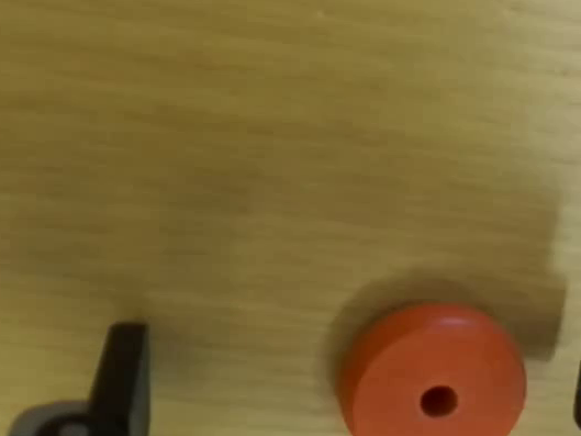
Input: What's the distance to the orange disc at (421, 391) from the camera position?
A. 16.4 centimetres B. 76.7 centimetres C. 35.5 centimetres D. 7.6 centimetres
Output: A
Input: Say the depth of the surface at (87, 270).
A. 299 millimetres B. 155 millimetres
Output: B
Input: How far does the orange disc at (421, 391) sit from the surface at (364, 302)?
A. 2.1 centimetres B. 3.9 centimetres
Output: A
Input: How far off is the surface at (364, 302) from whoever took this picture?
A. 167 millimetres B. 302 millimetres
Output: A
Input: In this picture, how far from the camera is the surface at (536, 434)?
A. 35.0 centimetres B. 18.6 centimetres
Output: B
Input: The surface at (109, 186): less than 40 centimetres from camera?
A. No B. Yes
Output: B
